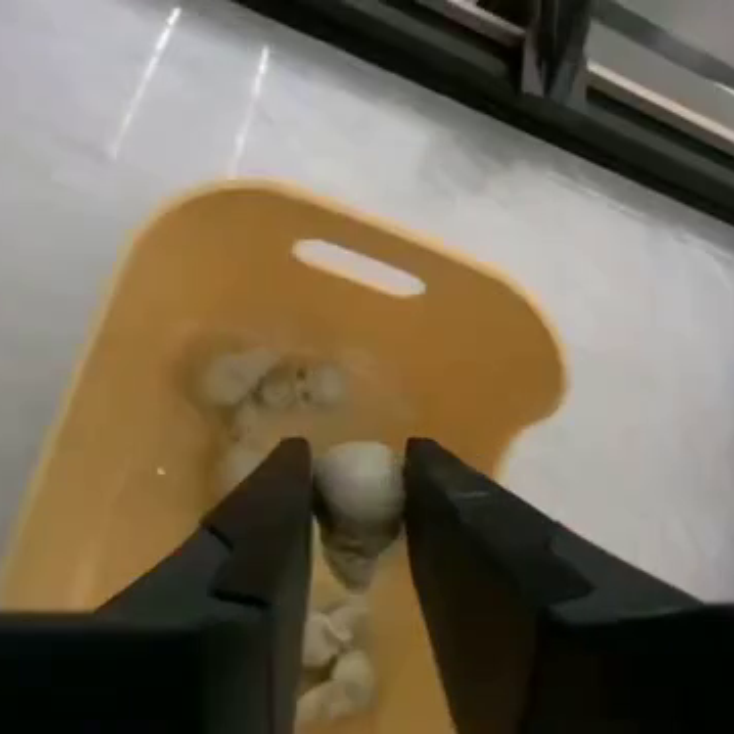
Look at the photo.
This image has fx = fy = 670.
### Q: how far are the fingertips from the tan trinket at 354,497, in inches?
0.4 inches

